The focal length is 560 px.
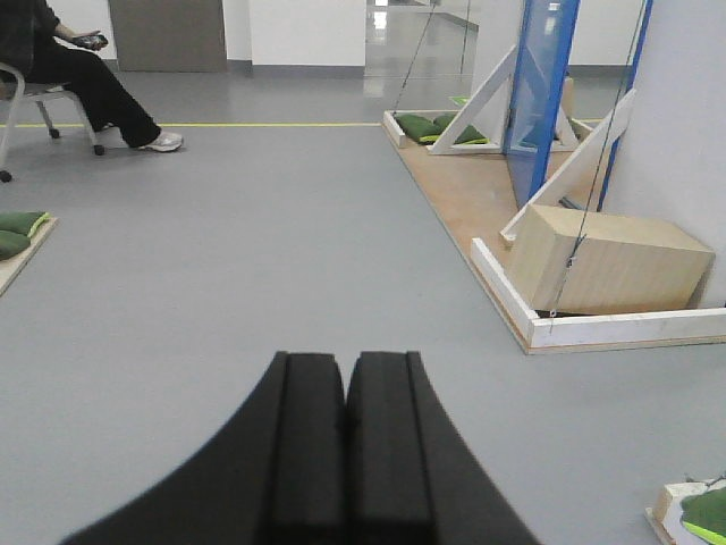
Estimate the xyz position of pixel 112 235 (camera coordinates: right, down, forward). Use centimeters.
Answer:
(-90.0, -4.9, 216.2)

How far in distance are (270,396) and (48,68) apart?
9.923 feet

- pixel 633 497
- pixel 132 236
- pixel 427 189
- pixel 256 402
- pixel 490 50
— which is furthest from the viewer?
pixel 490 50

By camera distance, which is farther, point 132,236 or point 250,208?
point 250,208

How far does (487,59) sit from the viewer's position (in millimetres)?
3232

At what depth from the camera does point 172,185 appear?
2625mm

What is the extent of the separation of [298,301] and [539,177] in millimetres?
1049

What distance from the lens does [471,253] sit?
6.696 feet

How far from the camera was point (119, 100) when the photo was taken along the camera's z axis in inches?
112.39

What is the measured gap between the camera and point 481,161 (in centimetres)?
295.7

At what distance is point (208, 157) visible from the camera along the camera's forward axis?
3.006 meters

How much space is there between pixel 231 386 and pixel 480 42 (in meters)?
2.679

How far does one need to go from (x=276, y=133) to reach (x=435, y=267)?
179.3 cm

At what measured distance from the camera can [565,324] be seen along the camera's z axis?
1.529m

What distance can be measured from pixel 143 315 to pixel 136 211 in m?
0.805

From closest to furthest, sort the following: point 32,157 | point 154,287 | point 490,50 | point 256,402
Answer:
point 256,402 < point 154,287 < point 32,157 < point 490,50

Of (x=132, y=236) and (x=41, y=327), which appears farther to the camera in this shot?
(x=132, y=236)

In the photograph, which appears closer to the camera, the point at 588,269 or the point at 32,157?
the point at 588,269

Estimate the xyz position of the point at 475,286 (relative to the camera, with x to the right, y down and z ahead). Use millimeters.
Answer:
(430, 129, 1880)

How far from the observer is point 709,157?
157.7cm

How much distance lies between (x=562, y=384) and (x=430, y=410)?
147.7 centimetres

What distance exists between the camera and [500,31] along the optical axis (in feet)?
9.928

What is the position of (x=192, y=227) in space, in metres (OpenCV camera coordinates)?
(-0.618, -0.082, 2.236)
